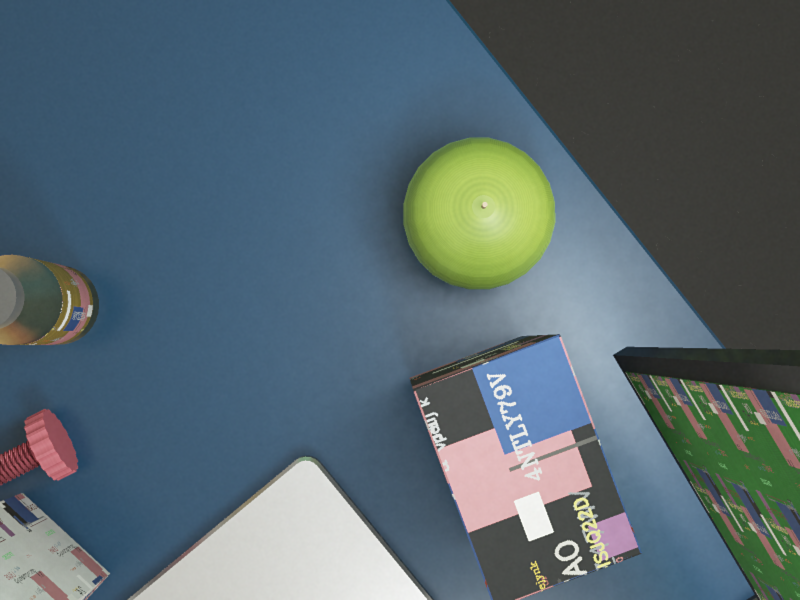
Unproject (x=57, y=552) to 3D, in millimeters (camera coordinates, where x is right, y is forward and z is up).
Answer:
(-183, 678, -135)

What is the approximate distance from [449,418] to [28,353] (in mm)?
288

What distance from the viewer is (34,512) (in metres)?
0.704

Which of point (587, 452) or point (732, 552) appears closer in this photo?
point (587, 452)

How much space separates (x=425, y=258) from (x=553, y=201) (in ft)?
0.244

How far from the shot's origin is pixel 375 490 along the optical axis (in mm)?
717

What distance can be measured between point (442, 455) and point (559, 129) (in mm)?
1103

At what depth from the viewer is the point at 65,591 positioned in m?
0.639

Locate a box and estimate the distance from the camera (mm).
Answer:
(525, 466), 549 mm

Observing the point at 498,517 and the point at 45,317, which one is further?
the point at 45,317

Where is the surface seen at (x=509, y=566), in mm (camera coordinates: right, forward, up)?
(47, 547, -115)

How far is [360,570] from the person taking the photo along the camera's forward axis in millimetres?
704

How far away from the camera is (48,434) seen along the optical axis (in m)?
0.683

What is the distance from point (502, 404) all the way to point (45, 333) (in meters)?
0.241

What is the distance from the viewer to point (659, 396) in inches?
21.77

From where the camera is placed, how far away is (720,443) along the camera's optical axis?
483 millimetres

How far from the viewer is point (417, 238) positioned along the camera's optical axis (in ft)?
2.186

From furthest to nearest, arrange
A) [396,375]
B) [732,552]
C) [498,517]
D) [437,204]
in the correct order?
[396,375]
[437,204]
[732,552]
[498,517]
